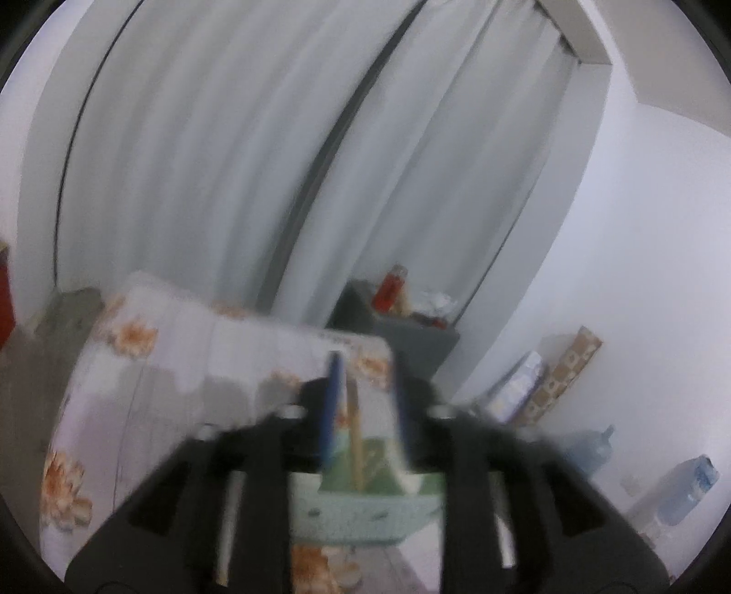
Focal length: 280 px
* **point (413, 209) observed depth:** 125.7 cm
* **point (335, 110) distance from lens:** 88.2 cm
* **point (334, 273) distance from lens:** 118.6 cm
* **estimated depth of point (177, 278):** 89.6 cm
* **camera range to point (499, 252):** 146.8 cm
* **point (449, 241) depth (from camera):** 139.2 cm
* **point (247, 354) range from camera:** 45.6 cm
